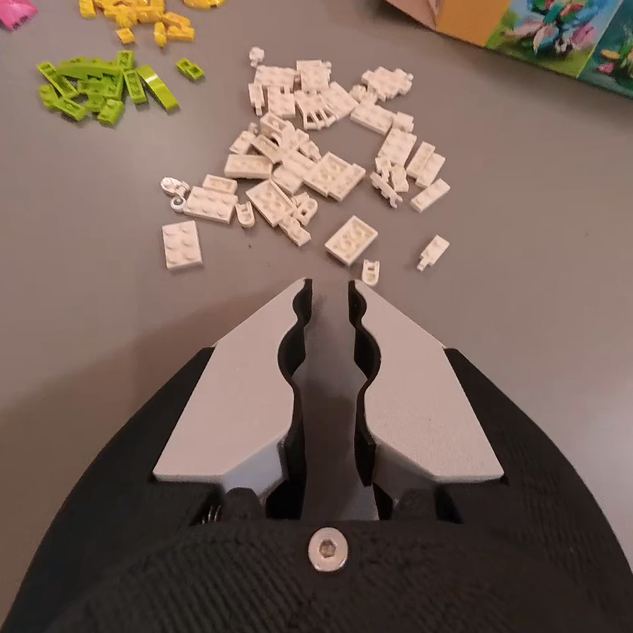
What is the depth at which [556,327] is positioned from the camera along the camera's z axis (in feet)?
0.526

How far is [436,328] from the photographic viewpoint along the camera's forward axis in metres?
0.160

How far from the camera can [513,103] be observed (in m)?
0.213

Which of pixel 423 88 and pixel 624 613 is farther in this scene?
pixel 423 88

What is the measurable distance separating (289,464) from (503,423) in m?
0.047

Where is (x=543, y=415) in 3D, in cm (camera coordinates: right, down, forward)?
(10.1, 4.4, 14.6)

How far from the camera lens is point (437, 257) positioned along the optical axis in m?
0.169

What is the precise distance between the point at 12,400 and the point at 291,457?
141 mm

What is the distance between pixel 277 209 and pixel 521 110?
0.173 meters

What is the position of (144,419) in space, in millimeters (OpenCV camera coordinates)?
(-37, 23, 77)

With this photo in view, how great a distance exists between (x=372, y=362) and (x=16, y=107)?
0.255m

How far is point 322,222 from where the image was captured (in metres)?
0.180

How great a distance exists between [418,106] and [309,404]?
0.193 m

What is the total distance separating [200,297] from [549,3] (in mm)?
264

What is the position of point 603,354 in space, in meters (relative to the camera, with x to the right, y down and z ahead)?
(0.136, 0.018, 0.155)

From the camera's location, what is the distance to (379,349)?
0.094 metres

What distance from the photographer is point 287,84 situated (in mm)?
209

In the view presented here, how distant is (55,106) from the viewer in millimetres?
201

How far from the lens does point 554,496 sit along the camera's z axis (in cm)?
5.9
